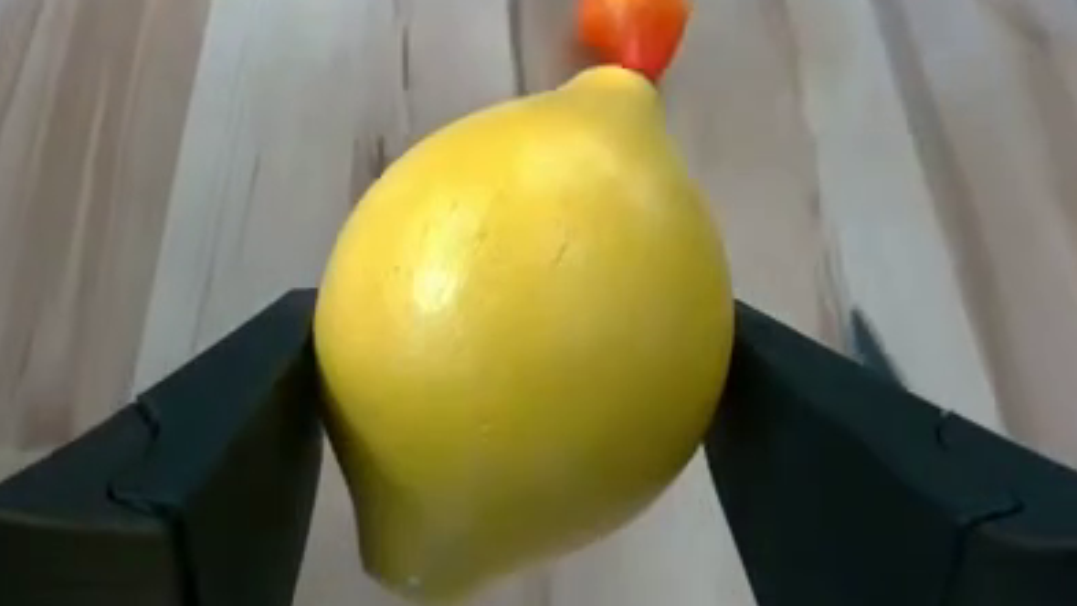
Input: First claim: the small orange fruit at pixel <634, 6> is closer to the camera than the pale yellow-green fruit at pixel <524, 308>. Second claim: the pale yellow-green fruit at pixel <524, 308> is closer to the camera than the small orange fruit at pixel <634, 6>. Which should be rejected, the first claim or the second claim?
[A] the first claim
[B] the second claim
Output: A
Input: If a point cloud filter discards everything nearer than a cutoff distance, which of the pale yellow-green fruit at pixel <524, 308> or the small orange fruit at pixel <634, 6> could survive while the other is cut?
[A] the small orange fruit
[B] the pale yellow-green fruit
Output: A
